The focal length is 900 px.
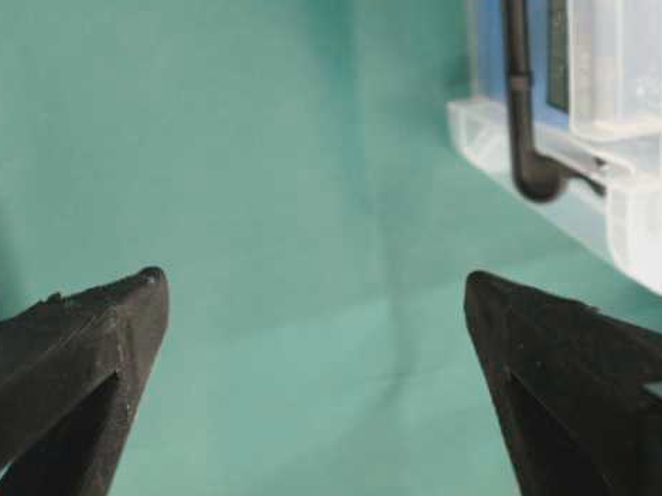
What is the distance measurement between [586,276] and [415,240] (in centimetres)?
10.3

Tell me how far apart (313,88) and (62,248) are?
13.3 cm

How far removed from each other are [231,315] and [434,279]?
0.105 meters

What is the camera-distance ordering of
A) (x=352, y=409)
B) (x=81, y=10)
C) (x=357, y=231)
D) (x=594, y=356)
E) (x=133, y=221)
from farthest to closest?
(x=352, y=409) → (x=357, y=231) → (x=133, y=221) → (x=81, y=10) → (x=594, y=356)

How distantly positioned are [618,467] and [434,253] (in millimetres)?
357

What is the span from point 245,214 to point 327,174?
0.043m

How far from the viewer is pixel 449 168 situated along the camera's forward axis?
0.440 metres

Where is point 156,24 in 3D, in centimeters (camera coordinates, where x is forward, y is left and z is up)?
(37.8, 7.4, 9.4)

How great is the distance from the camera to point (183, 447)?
452mm

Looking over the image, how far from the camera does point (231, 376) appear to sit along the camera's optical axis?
446 millimetres

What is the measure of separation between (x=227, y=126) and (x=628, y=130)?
0.617 feet

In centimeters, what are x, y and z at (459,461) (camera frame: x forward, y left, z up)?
(50.4, -7.1, -11.9)

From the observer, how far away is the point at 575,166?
1.021 feet

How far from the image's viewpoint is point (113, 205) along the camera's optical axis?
1.312 ft

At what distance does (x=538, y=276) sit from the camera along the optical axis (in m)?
0.477

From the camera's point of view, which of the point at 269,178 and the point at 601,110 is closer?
the point at 601,110

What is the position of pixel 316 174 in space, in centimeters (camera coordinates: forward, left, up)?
(42.2, 0.7, 3.4)

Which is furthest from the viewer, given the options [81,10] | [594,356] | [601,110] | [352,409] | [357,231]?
[352,409]

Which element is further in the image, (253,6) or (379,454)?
(379,454)

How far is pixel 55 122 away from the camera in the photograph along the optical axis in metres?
0.381

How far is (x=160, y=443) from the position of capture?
0.448 metres

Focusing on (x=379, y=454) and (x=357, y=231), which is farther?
(x=379, y=454)

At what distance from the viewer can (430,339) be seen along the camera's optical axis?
1.546 ft
